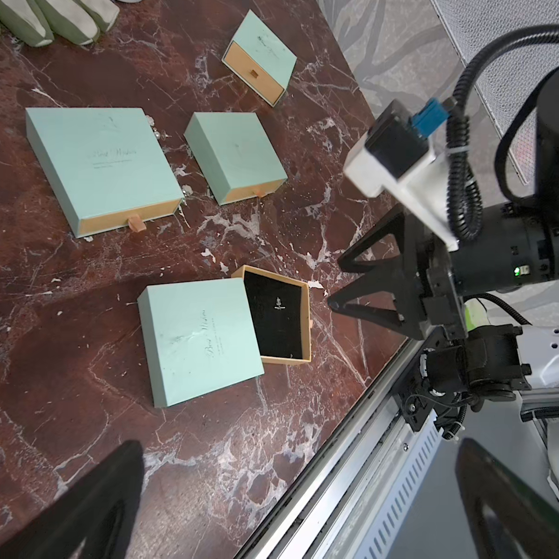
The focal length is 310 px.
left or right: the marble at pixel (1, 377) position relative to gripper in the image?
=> left
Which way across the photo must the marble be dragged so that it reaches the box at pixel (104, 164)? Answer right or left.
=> right
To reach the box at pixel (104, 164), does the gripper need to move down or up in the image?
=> up
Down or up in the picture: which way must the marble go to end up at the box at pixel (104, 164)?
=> up
